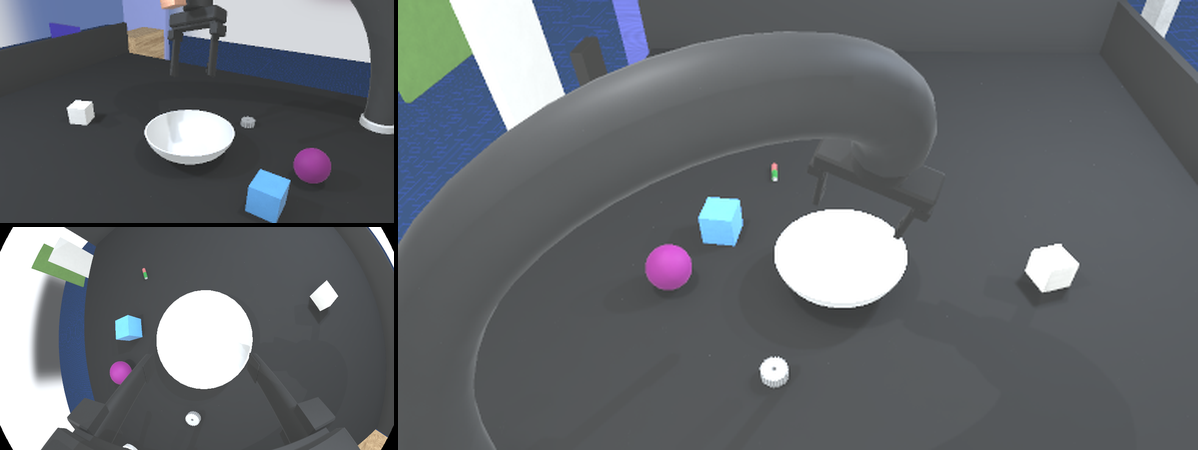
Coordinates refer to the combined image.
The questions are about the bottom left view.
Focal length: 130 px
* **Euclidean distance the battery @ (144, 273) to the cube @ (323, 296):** 47.6 cm
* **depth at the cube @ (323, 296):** 18.2 cm
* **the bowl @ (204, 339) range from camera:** 29.4 cm
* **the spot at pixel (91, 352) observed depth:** 43.2 cm
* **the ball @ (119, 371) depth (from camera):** 29.8 cm
